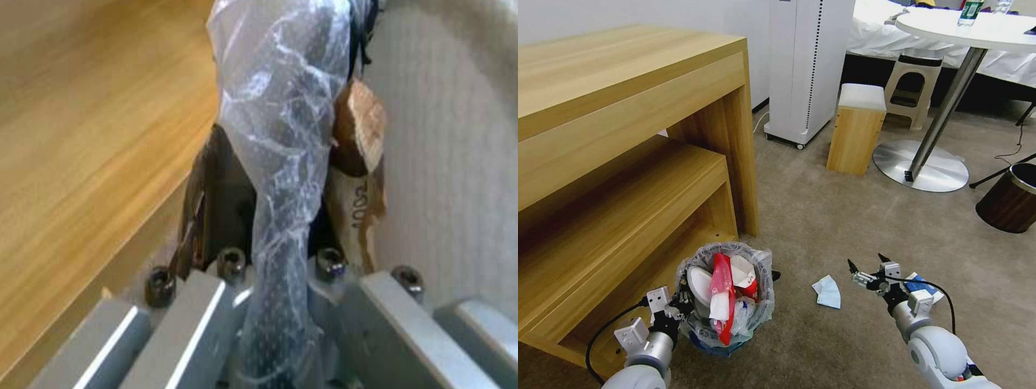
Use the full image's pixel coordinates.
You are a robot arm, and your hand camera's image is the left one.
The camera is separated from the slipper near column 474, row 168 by 4.4 inches.
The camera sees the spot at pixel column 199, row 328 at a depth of 3.1 inches.
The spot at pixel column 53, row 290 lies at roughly 10.7 inches from the camera.
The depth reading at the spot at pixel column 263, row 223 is 4.4 inches.
